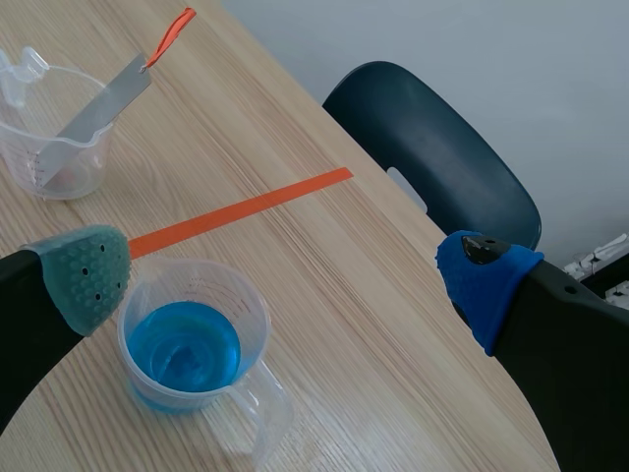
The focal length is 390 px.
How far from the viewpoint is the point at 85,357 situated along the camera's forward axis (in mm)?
279

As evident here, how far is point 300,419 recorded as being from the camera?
31.4 cm

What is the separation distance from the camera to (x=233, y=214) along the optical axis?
41.4cm

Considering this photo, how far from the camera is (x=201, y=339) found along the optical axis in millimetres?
300

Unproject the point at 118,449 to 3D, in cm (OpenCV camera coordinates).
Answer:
(-13.6, 14.5, 25.5)

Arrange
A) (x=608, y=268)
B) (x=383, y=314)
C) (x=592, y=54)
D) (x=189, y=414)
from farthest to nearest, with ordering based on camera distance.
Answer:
(x=608, y=268) → (x=592, y=54) → (x=383, y=314) → (x=189, y=414)

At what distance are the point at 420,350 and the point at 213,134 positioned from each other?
0.35m

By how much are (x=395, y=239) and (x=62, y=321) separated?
43.6 cm

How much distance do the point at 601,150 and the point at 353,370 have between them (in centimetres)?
125.4

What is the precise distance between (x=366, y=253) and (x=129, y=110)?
0.32m

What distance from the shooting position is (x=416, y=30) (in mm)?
1016

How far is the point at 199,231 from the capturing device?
1.262 ft

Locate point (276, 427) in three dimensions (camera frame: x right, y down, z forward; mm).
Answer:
(-35, 153, 302)

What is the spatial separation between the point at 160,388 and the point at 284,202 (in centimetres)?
27.6

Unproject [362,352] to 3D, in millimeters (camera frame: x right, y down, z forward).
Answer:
(40, 115, 374)

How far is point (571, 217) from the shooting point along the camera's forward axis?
138.0 centimetres

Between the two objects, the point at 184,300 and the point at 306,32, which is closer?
the point at 184,300

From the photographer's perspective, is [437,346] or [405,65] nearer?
[437,346]

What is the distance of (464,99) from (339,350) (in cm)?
103.1

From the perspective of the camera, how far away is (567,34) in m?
0.98

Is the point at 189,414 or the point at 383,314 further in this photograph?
the point at 383,314

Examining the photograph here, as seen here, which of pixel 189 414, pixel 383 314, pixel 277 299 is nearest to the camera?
pixel 189 414

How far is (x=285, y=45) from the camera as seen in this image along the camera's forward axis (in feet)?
3.49
